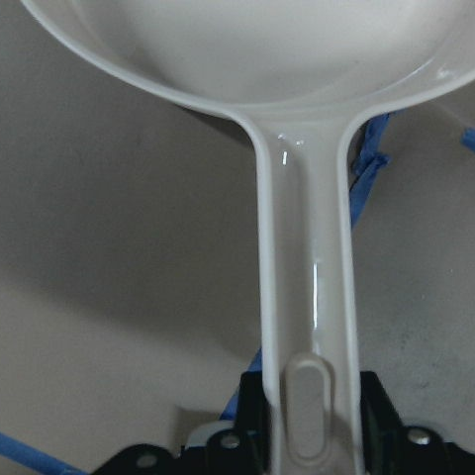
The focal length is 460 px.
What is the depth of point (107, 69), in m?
0.171
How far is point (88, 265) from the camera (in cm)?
21.4
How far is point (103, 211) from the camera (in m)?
0.213
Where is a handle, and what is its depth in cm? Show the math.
Pixel: (308, 307)
Endpoints: (261, 300), (353, 296)
Span in pixels = sqrt((353 - 261)^2 + (300 - 296)^2) = 92 px
Real span: about 2.9 cm
Depth = focal length * real span / span in pixels = 460 * 2.9 / 92 = 14.5 cm
